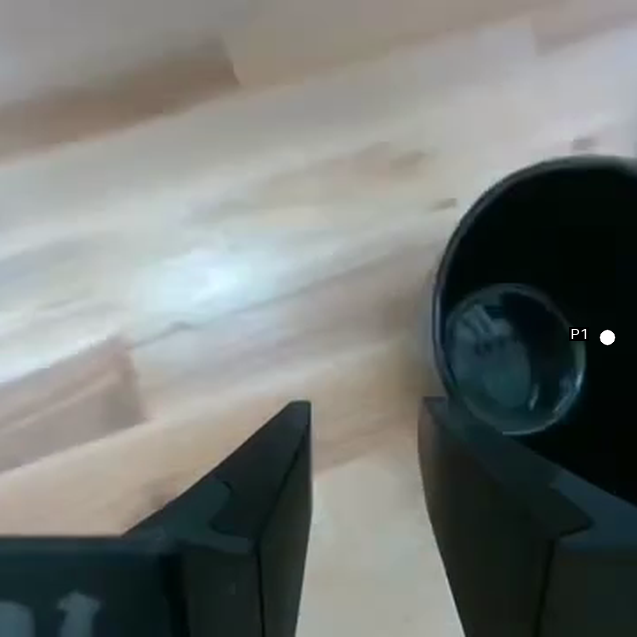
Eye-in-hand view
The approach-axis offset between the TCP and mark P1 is five inches.
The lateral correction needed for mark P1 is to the right.
